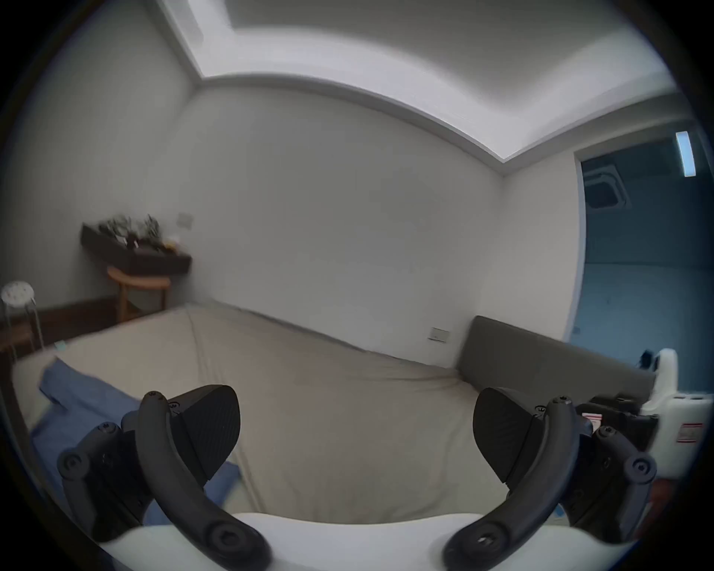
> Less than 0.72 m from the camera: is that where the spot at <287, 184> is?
Nope
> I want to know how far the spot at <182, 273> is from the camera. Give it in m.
Approx. 1.30 m
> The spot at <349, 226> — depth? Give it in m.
Approx. 1.44 m
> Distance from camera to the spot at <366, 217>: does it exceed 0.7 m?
Yep
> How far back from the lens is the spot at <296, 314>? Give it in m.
Approx. 1.45 m
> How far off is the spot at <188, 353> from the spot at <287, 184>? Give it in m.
Approx. 1.24 m
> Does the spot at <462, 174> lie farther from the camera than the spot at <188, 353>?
Yep
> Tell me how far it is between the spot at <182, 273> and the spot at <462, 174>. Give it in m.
Approx. 2.43 m
